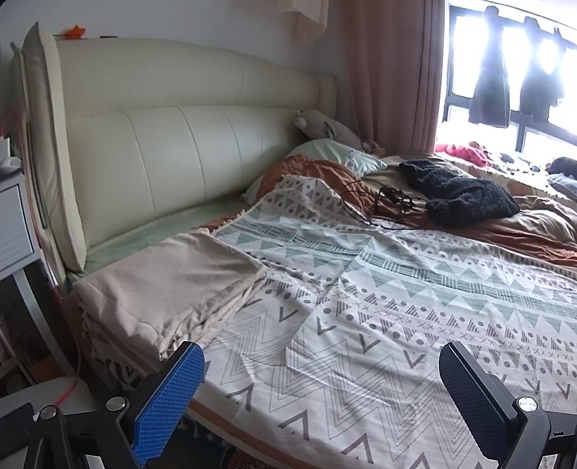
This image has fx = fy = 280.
How much more depth does the bed located at (208, 135) have than the surface at (113, 85)? (Unit: metres)
0.345 m

Range to the surface at (492, 97)? (Unit: metres)
1.447 m

please estimate depth for the surface at (287, 142)
(Unit: metres)
1.357 m

